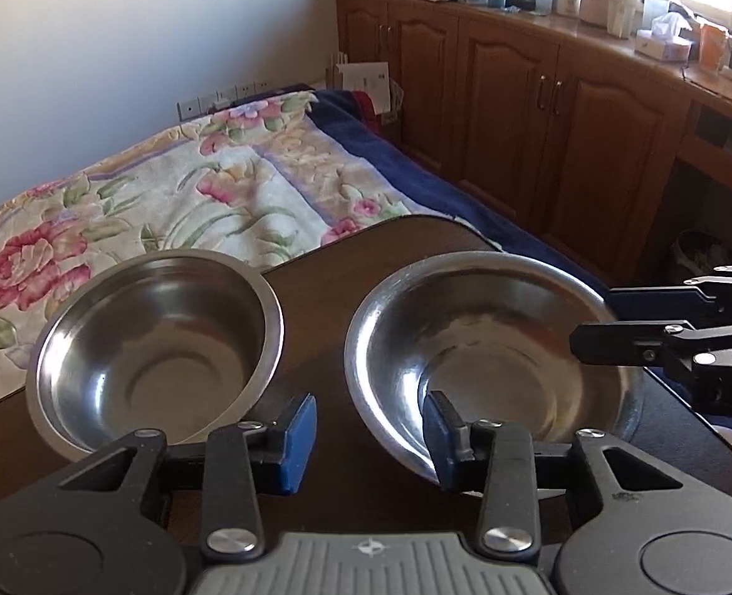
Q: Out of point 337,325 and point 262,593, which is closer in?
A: Point 262,593
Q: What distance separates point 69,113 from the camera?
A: 138.8 cm
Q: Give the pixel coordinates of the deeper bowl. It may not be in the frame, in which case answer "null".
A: 152,347
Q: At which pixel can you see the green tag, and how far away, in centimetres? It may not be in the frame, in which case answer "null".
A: null
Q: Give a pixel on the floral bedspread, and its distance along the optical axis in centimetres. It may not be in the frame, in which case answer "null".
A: 130,212, 83.5 cm
